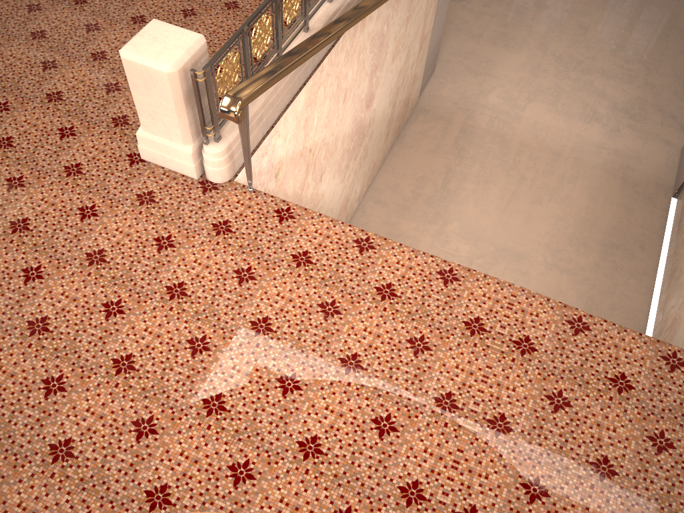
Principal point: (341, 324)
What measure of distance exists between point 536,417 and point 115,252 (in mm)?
2661

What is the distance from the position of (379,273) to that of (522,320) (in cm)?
91

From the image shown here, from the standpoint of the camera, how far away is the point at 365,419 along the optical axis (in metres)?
3.15

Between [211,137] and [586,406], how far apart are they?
9.25ft

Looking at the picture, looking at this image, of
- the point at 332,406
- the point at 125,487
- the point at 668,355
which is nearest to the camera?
the point at 125,487

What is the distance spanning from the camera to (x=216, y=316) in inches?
135

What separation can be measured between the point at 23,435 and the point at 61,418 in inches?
7.5

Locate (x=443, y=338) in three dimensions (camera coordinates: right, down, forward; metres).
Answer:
(0.59, 0.08, 3.43)

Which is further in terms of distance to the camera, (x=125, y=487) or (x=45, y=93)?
(x=45, y=93)

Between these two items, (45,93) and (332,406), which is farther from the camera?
(45,93)

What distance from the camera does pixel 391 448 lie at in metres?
3.08

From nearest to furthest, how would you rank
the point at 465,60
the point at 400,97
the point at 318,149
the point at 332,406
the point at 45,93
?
the point at 332,406
the point at 45,93
the point at 318,149
the point at 400,97
the point at 465,60

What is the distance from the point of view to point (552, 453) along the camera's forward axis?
3.11 metres

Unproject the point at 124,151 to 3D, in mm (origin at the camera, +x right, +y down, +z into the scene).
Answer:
(-1504, -1195, 4070)

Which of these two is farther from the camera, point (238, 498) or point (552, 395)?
point (552, 395)

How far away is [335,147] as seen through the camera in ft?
19.3

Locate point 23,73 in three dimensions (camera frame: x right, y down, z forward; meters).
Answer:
(-2.40, -1.88, 4.42)

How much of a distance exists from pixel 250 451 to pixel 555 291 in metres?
5.42

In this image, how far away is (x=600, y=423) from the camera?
3.21 metres

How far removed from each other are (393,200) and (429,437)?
17.6 ft

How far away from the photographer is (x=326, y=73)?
4855 mm

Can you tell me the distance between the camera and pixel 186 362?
327 cm

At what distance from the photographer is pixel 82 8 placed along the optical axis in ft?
16.0
